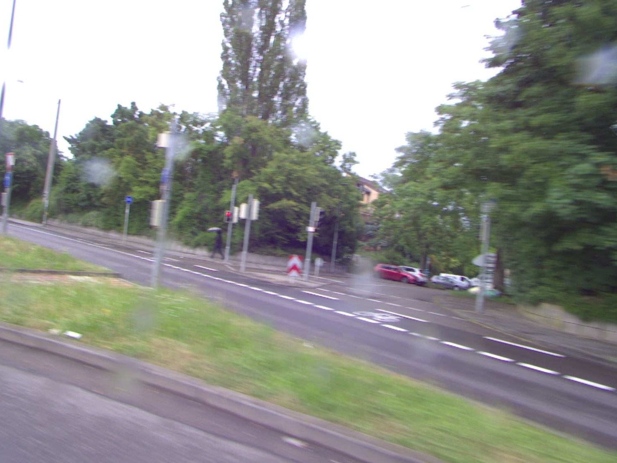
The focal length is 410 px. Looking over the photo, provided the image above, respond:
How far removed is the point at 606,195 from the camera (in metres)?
9.08

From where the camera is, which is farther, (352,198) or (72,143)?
(72,143)

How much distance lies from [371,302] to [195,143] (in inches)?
664

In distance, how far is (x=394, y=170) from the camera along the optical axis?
25.8 m

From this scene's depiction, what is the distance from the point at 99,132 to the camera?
31.7 meters

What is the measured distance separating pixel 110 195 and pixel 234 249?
985 centimetres

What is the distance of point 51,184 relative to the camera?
1634 inches

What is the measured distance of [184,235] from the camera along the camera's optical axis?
25.3 metres

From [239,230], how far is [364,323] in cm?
1686

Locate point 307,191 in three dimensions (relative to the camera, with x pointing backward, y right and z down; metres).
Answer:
(-29.32, -0.09, -2.71)

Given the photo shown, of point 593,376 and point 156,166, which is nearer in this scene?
point 593,376

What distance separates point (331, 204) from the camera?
25.3 metres

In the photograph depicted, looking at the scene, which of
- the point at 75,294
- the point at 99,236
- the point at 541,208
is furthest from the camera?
the point at 99,236

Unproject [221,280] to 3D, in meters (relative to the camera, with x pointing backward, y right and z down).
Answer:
(-13.78, -2.98, 1.62)

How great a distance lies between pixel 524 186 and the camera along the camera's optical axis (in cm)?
1082

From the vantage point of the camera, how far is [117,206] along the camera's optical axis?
29770mm

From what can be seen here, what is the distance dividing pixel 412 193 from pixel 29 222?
3981 centimetres

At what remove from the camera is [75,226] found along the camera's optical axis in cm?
3494

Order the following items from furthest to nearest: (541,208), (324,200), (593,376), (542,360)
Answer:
(324,200) > (541,208) > (542,360) > (593,376)

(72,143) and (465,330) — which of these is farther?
(72,143)

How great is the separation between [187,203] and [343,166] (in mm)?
10647

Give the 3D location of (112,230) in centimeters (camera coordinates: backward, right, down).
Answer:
(-3074, -1513, -10)

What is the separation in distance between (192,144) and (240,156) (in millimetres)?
3112
